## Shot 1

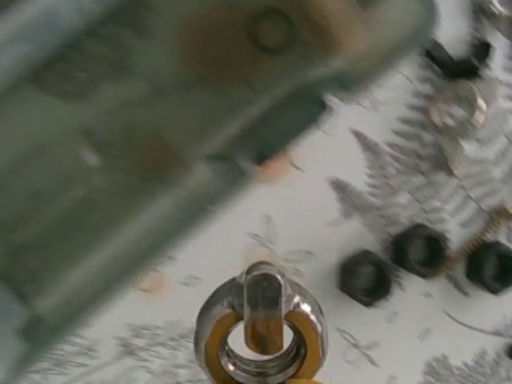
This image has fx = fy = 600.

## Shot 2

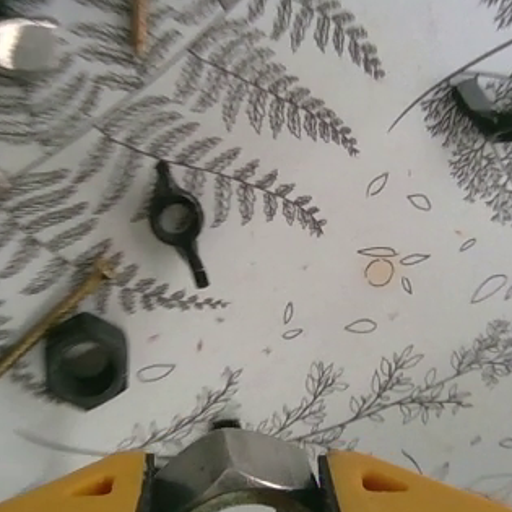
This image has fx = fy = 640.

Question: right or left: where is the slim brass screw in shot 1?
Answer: Right.

